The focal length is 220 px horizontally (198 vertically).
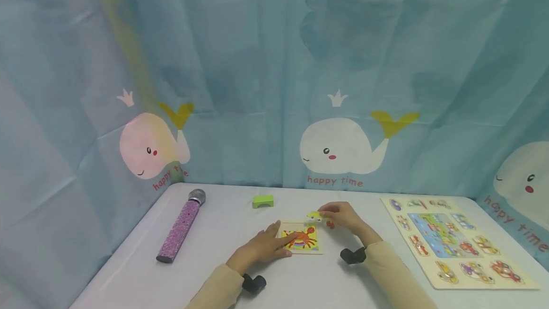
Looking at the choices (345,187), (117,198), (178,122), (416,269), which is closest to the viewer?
(416,269)

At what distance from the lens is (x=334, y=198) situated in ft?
2.31

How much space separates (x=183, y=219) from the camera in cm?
57.4

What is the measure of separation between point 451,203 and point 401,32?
1.923 feet

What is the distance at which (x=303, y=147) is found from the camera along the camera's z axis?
0.66 meters

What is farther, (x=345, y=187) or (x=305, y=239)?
(x=345, y=187)

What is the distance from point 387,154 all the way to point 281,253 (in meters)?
0.43

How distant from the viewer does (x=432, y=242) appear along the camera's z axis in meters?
0.54

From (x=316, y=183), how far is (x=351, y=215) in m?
0.24

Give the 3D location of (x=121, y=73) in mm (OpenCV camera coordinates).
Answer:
(-362, -214, 535)

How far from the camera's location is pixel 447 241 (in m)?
0.55

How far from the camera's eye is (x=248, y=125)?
63.1 centimetres

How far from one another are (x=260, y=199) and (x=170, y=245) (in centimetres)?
26.5

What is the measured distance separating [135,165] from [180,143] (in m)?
0.14

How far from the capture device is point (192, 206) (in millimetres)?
621

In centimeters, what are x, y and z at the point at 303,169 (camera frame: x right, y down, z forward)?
(9.4, 5.4, 70.3)

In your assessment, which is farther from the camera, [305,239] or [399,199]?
[399,199]

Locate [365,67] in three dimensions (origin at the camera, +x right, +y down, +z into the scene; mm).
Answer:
(215, -227, 515)

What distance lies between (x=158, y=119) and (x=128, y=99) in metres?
0.13

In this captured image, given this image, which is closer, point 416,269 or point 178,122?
point 416,269

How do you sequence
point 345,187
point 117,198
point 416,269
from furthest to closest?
point 345,187 > point 117,198 > point 416,269

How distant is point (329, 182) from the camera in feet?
2.38

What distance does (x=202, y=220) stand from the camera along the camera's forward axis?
0.61 metres
